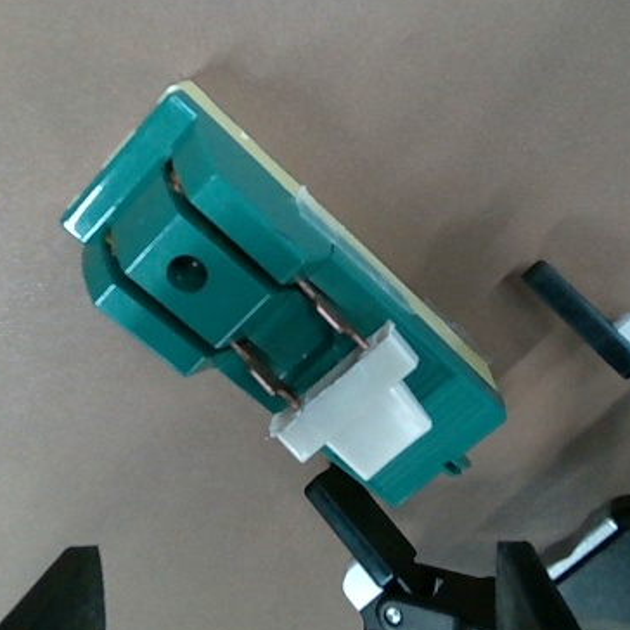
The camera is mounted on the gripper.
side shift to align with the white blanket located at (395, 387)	not visible
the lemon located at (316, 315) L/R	not in this picture
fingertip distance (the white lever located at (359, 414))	3.9 cm
